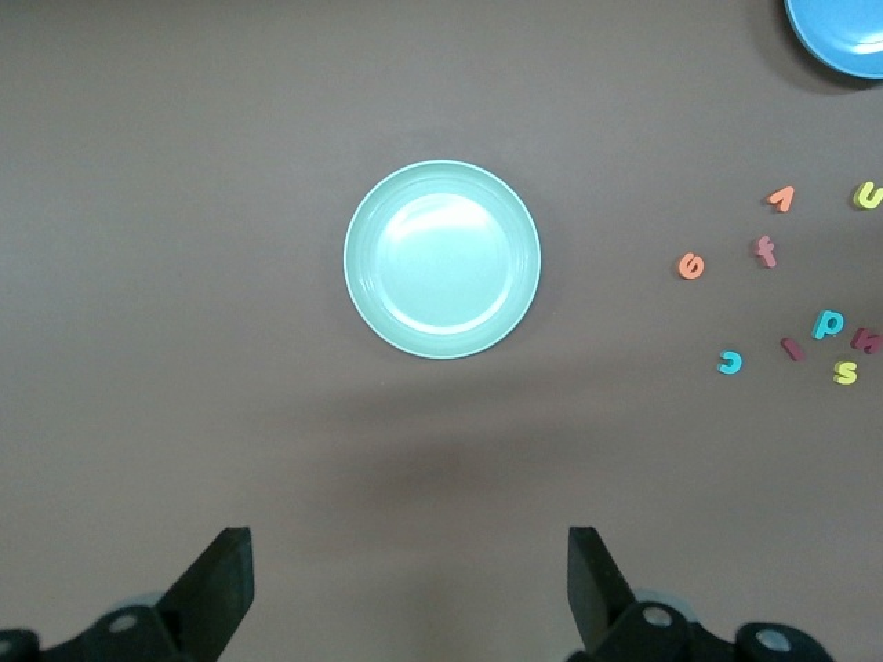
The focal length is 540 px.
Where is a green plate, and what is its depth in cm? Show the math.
Position in the image: (442, 261)
Edge pixels: (342, 259), (542, 259)
Size in the image = 542 - 342 = 200 px
Real size ≈ 20.0 cm
Distance = focal length × real size / size in the image = 540 × 20.0 / 200 = 54.0 cm
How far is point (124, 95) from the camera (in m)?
0.534
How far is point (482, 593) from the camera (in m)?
0.608
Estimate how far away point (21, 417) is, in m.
0.580
